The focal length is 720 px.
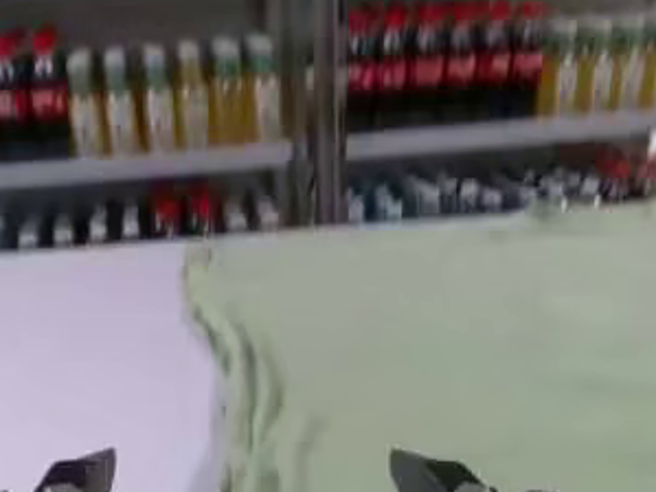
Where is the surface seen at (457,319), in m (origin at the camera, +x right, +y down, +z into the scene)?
(0.076, 0.045, 0.454)

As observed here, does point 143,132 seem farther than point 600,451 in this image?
Yes

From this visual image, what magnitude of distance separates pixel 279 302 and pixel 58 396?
163 mm

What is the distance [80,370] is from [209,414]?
3.46 inches

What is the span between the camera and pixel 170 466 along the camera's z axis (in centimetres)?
30.8

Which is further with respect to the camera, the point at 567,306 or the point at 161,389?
the point at 567,306

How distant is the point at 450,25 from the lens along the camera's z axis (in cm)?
134.4

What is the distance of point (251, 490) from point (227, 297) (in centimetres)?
19.5

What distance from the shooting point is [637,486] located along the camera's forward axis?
12.43 inches

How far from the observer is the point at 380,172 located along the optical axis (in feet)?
4.694

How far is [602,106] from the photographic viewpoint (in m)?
1.434

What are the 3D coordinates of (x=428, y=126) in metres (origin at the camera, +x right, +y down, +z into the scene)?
(0.174, -0.213, 1.358)

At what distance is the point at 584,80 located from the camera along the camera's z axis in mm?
1403

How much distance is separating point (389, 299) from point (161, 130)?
2.685 ft

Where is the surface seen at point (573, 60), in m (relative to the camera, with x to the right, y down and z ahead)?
(0.424, -0.324, 1.373)

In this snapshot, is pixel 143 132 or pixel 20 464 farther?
pixel 143 132

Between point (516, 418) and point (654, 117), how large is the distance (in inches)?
48.38

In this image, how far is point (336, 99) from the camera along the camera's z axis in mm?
1278

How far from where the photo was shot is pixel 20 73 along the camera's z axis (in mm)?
1138

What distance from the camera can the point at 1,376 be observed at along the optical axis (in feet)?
1.226

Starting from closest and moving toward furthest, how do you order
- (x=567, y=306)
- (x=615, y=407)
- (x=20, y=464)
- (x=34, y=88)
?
(x=20, y=464)
(x=615, y=407)
(x=567, y=306)
(x=34, y=88)

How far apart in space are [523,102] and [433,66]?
190 mm

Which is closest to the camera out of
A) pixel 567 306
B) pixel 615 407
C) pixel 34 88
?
pixel 615 407
